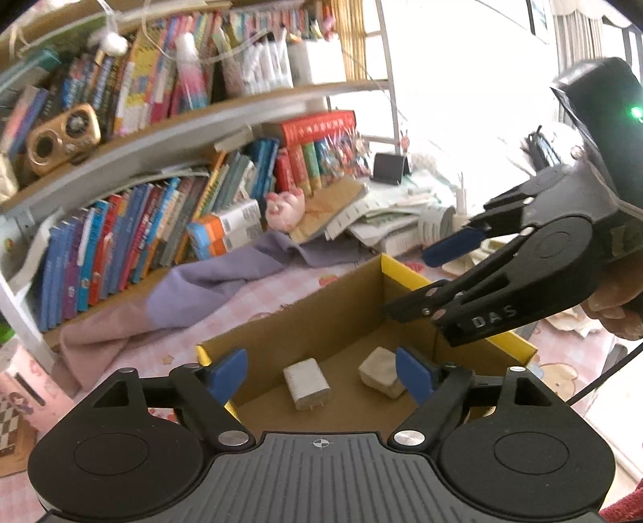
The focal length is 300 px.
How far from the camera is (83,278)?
0.474 metres

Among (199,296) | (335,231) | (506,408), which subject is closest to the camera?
(506,408)

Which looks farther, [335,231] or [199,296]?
[335,231]

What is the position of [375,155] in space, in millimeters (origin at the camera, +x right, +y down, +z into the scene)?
(126, -296, 675)

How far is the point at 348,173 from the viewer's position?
668mm

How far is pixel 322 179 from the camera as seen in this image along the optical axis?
2.215 ft

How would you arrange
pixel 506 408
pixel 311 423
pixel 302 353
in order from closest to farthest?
pixel 506 408 → pixel 311 423 → pixel 302 353

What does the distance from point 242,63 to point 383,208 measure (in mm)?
378

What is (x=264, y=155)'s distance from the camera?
61.9 centimetres

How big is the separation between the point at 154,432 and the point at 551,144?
2.103m

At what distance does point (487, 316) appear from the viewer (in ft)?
0.374

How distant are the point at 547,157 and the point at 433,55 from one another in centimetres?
86.8

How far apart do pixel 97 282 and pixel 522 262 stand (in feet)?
2.216

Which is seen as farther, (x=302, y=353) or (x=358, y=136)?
(x=358, y=136)

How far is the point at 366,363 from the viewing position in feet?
1.128

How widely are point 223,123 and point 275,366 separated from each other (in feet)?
2.129

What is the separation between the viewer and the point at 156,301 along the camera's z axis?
450mm

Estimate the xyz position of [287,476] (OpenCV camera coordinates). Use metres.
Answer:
(-0.007, 0.039, 0.050)

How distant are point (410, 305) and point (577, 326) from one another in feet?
1.228

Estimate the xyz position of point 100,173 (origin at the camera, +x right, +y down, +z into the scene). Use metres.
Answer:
(-0.552, -0.259, 0.559)

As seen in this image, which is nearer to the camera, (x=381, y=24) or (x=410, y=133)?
(x=381, y=24)

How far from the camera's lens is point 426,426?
0.064 m

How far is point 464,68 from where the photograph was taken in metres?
1.094
